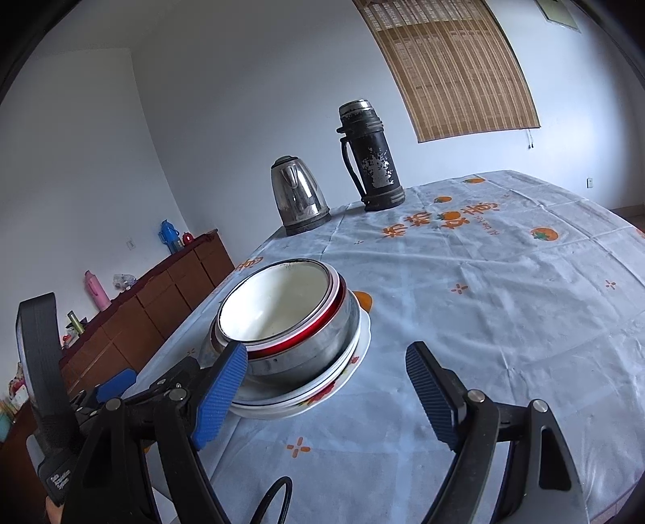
[INFO] true distance the dark flask at (371, 157) to the steel kettle at (298, 198): 0.256 metres
[INFO] the point at (215, 166) z distance from camera: 2.125 metres
[INFO] the white flowered plate at (323, 397) range from camera: 0.174 metres
[INFO] the table at (504, 282) range from camera: 0.243 metres
[INFO] deeper of the steel bowl at (306, 355) and the dark flask at (371, 157): the dark flask
[INFO] the steel kettle at (298, 198) z distance from camera: 0.742 metres
[INFO] nearer to lens (the point at (323, 425) / the point at (126, 233)): the point at (323, 425)
[INFO] distance the white flowered plate at (323, 397) to the steel bowl at (306, 355): 0.040 metres
